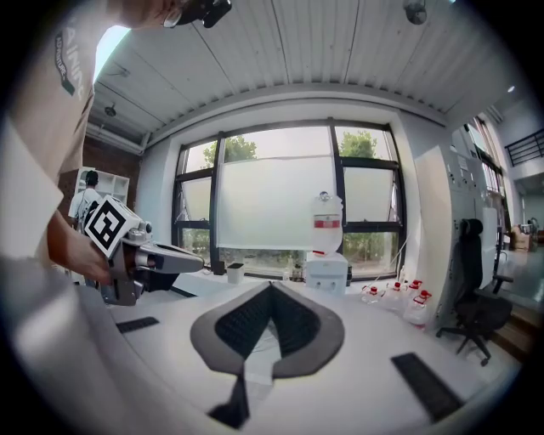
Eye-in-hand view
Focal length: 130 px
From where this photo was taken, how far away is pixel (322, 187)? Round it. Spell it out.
One hundred fifty-four centimetres.
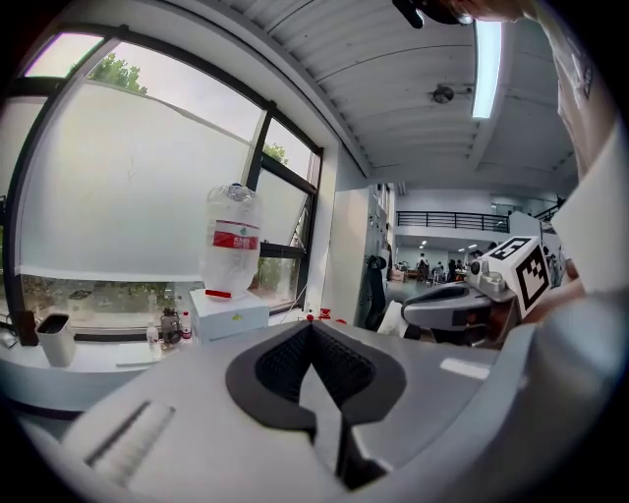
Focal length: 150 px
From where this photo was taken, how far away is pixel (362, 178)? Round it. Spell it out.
Two hundred fifty-five centimetres.
